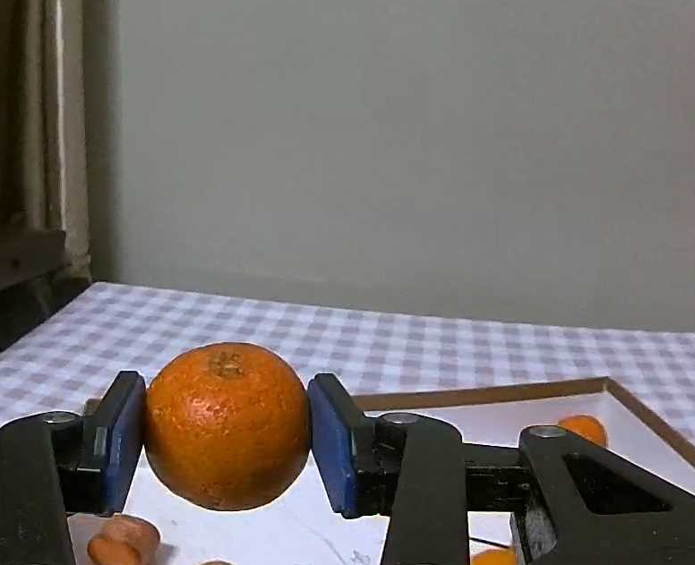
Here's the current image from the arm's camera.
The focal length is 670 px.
In terms of distance from the camera, does pixel (507, 387) exceed the worktop near (453, 339)? Answer in JSON. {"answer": false}
The orange near (226, 424) — depth, in centimetres? Answer in JSON. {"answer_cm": 13.0}
What distance is pixel (540, 407) from the camera at, in centimetres? Answer in JSON. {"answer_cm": 40.9}
Could you estimate how far pixel (597, 104) is from the camera, in centimetres? Answer in JSON. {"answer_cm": 61.4}
Which is closest to the camera between pixel (488, 406) and pixel (553, 33)? Answer in JSON. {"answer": "pixel (488, 406)"}
